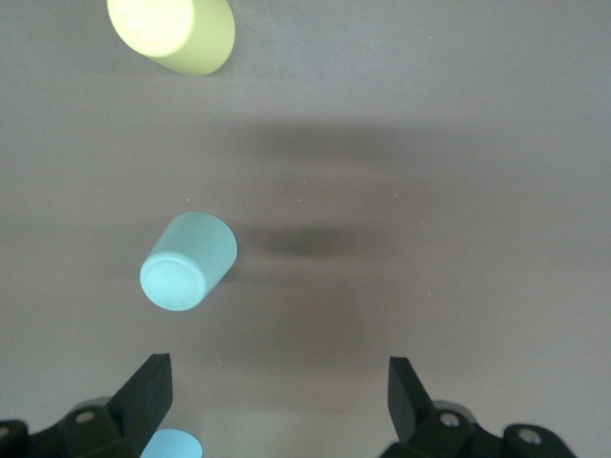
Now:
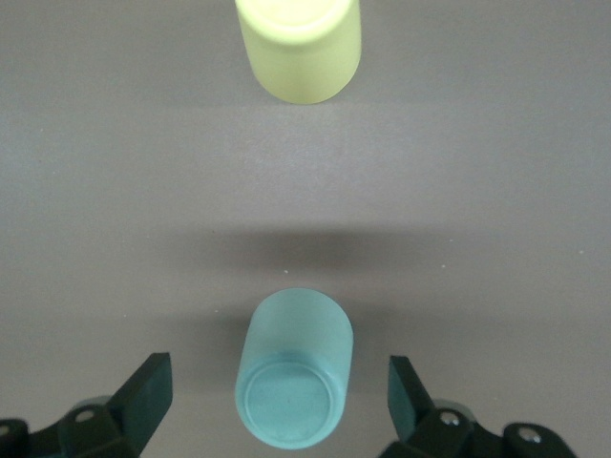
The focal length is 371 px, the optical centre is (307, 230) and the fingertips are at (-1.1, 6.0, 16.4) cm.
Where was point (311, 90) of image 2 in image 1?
[194, 69]
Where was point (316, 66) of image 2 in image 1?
[187, 60]
